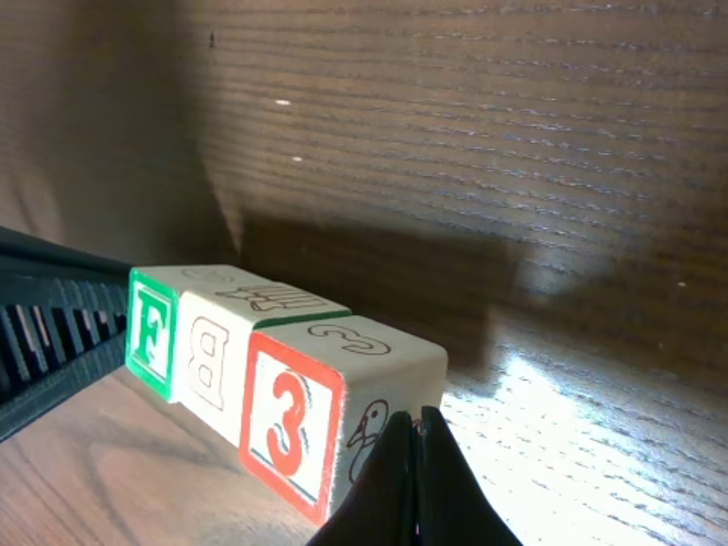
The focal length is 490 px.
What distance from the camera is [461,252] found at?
0.12m

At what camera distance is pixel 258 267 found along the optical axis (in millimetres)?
163

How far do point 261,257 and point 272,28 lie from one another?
70 millimetres

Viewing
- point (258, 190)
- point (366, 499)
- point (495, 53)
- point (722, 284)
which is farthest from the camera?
point (258, 190)

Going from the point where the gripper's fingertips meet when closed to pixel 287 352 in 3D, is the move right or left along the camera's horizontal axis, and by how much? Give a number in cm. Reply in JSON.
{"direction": "left", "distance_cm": 2.2}

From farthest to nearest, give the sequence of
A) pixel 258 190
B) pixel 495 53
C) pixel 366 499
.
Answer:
pixel 258 190 > pixel 495 53 > pixel 366 499

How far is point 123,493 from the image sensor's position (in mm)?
225

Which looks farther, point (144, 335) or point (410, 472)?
point (144, 335)

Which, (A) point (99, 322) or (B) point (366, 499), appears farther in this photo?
(A) point (99, 322)

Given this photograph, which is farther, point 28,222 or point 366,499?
point 28,222

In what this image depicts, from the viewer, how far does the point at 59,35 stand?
21.4 centimetres

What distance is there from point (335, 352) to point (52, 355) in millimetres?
104

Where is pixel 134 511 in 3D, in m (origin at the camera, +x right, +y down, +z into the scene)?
(-0.100, 0.104, 0.223)

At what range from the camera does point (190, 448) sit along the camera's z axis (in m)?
0.20

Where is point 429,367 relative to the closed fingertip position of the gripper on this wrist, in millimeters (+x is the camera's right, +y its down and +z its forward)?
(6, -15, 7)

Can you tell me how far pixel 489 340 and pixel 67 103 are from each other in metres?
0.20

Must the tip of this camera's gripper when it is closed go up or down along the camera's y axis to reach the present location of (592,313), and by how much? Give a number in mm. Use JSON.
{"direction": "up", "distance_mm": 25}

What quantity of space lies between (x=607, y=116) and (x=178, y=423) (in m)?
0.18

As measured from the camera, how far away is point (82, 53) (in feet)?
0.68

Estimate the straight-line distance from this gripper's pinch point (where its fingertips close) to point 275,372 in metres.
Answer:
0.03

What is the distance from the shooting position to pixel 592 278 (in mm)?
106

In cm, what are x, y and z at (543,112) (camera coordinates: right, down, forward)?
(4.1, -3.6, 10.8)

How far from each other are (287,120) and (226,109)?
2.7 cm

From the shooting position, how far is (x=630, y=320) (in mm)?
102

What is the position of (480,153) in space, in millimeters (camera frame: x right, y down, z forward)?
(28, -29, 117)

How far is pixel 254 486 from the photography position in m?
0.18

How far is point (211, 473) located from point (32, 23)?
20.7cm
